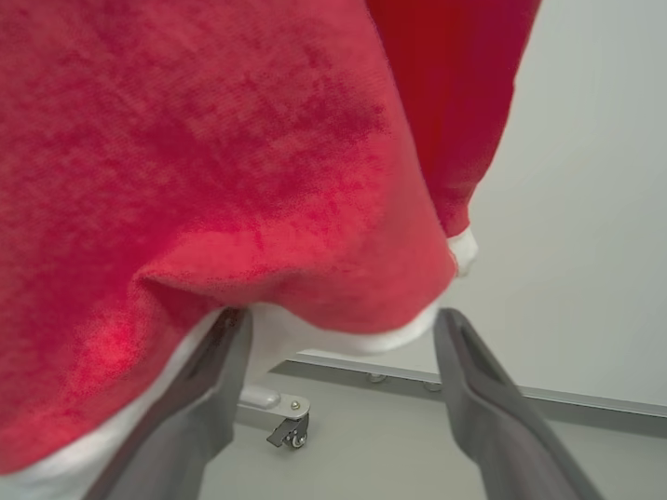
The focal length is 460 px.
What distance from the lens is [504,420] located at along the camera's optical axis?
0.074 m

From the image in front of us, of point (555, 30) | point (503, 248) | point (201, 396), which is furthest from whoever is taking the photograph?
point (503, 248)

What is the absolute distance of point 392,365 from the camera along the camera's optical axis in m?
0.773

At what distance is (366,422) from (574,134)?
55.0 centimetres

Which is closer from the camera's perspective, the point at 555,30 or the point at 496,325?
the point at 555,30

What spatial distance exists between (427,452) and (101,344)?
71.1 cm

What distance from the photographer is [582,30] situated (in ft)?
1.577

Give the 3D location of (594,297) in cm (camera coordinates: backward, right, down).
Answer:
(-59.2, 33.9, 6.2)

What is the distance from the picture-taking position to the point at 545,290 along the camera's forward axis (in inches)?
24.16

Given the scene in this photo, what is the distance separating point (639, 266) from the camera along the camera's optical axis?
1.820 feet

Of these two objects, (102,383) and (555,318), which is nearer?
(102,383)

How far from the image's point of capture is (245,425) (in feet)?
2.689

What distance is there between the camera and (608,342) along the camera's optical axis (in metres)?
0.609

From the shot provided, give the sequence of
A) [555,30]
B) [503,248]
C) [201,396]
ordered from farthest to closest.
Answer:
[503,248] → [555,30] → [201,396]

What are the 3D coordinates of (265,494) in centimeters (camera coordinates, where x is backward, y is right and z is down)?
(-68.0, -10.6, 38.1)

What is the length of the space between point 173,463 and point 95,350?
38mm

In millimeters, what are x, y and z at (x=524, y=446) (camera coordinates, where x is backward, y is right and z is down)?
(-70, 30, 31)

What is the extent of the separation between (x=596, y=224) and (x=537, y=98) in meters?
0.169

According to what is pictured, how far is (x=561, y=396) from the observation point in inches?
26.48

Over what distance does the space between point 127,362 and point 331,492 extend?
666mm

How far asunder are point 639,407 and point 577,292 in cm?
20.3

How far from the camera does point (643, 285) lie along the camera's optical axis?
0.562 meters

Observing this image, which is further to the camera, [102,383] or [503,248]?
[503,248]
